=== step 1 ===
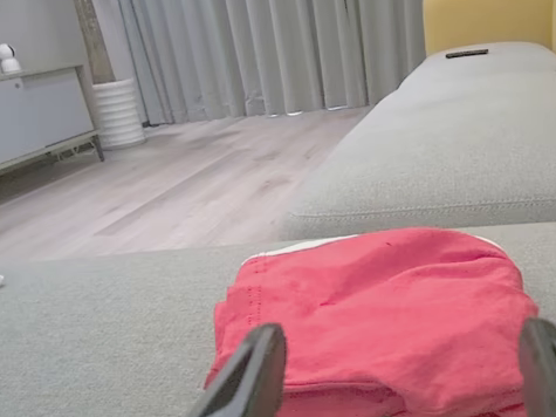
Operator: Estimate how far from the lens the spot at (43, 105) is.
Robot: The camera is 306 centimetres from the spot at (43, 105).
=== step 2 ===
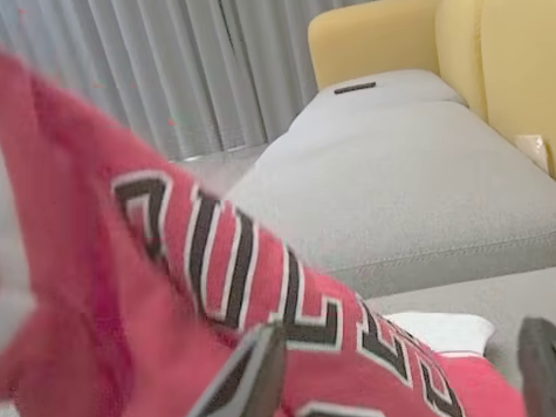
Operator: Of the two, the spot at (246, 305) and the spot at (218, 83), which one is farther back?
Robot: The spot at (218, 83) is more distant.
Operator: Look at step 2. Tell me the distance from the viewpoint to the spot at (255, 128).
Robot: Depth: 403 centimetres.
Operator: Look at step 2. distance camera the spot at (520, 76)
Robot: Close to 109 centimetres.
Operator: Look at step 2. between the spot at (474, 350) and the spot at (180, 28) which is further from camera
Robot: The spot at (180, 28) lies farther out.
